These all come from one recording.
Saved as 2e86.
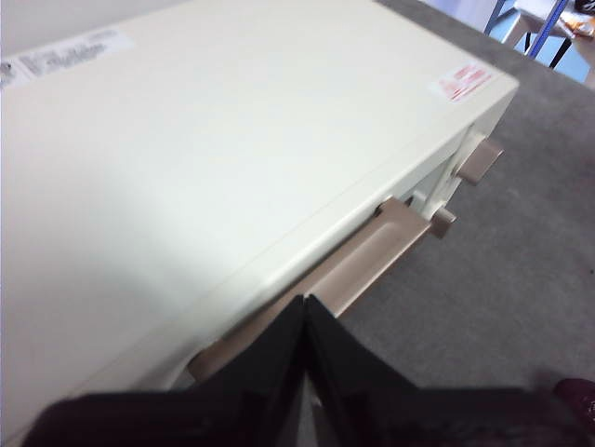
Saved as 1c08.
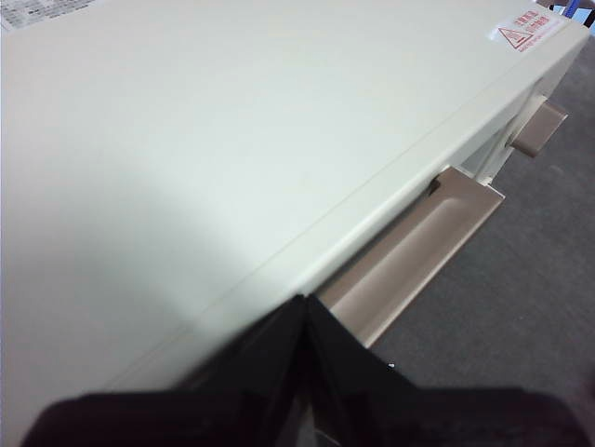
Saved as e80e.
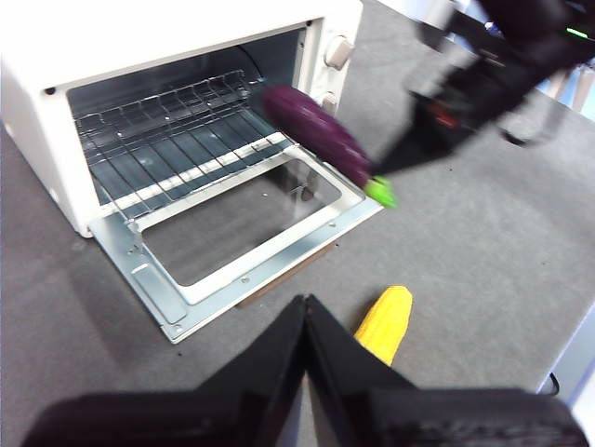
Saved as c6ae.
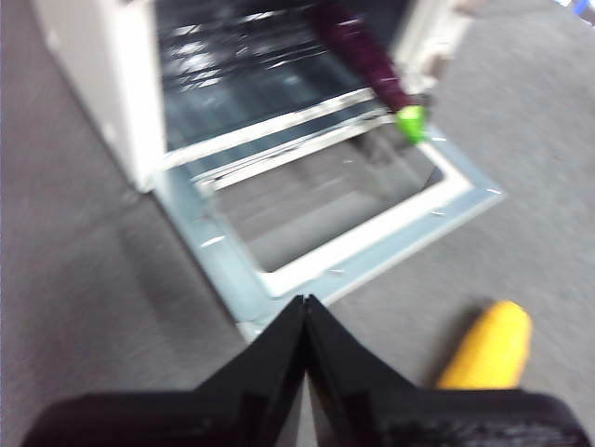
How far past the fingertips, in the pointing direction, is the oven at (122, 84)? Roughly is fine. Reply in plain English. Still 17 cm.
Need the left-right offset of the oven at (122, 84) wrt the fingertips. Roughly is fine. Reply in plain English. 11 cm to the left.
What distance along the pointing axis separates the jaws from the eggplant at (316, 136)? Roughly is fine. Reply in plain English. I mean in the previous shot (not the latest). Approx. 27 cm.
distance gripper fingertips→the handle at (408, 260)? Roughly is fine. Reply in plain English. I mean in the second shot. The fingertips are 5 cm from the handle at (408, 260).
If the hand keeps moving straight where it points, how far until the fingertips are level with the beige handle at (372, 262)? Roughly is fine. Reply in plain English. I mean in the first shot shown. 8 cm forward.
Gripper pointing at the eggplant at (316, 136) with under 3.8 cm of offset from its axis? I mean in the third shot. yes
